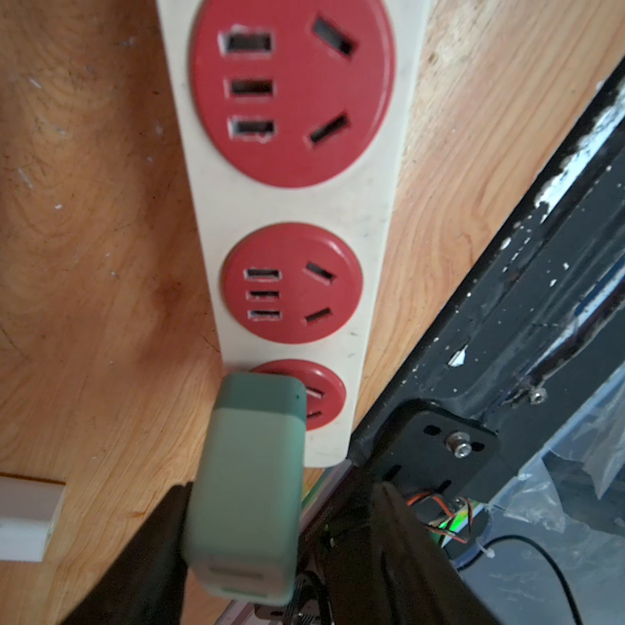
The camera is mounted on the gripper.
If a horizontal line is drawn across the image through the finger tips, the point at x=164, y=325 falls above it.
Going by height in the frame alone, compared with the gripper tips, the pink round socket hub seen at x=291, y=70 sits higher.
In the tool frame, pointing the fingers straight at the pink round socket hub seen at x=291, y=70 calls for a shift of 0.002 meters to the right and 0.094 meters up.
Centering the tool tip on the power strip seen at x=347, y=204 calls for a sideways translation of 0.014 meters to the right.
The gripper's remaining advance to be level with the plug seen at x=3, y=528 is 0.032 meters.
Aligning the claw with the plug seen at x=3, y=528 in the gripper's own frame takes 0.119 meters to the left and 0.063 meters down.
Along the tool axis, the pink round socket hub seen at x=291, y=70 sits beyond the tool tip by 0.006 meters.
